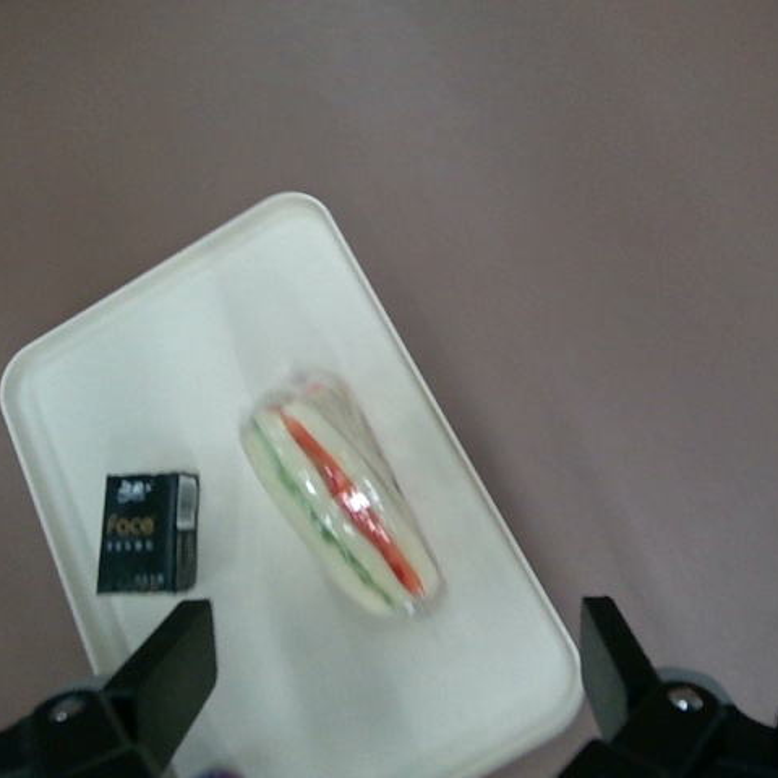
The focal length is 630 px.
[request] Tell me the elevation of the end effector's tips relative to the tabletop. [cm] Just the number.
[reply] 22.8
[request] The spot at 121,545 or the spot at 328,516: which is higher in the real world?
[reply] spot at 328,516
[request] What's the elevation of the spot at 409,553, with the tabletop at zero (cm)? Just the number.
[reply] 4.8
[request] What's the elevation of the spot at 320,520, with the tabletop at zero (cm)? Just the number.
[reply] 8.3
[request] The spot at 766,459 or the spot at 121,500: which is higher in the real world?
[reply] spot at 121,500
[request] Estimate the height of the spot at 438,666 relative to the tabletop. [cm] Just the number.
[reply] 0.0
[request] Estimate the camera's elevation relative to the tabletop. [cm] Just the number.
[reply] 38.8
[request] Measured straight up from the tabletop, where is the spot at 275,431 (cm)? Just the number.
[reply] 10.4
